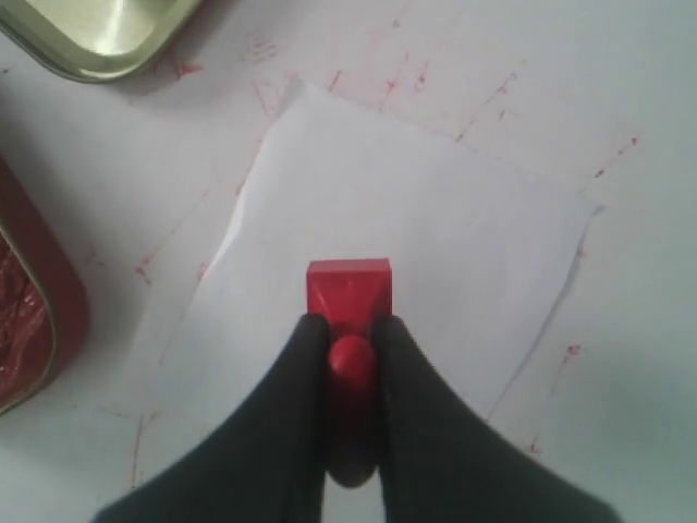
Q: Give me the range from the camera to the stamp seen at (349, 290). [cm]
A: The stamp seen at (349, 290) sits about 12 centimetres away.
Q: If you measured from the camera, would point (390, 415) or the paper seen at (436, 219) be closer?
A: That would be point (390, 415).
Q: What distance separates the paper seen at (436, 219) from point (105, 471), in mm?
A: That's roughly 147 millimetres.
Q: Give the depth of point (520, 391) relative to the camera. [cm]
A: About 19 centimetres from the camera.
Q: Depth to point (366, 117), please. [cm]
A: 18 centimetres or so.
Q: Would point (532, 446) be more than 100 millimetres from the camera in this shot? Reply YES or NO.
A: YES
